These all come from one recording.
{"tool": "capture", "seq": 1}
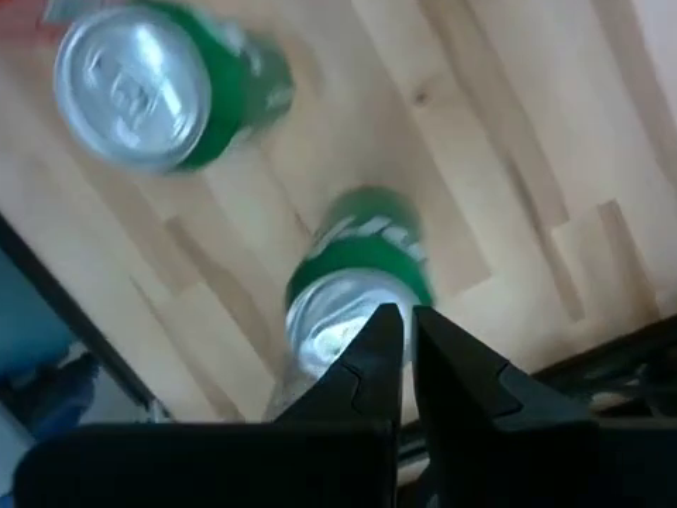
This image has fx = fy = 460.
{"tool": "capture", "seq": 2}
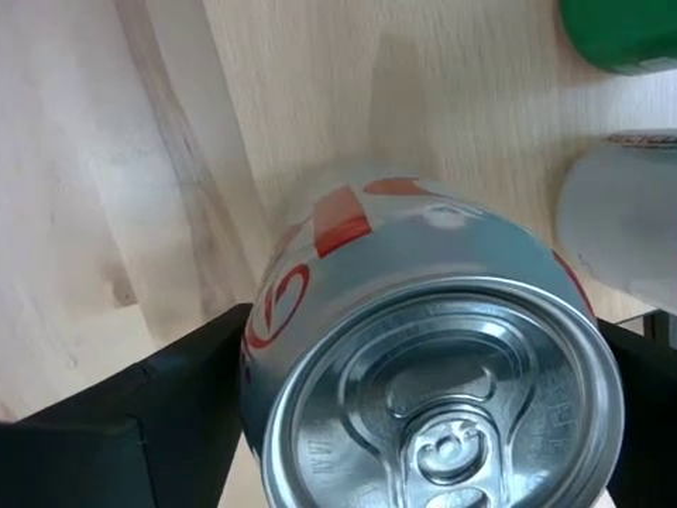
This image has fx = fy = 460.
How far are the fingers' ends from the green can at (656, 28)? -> 4.8 inches
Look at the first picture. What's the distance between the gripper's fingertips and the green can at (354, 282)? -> 2.8 inches
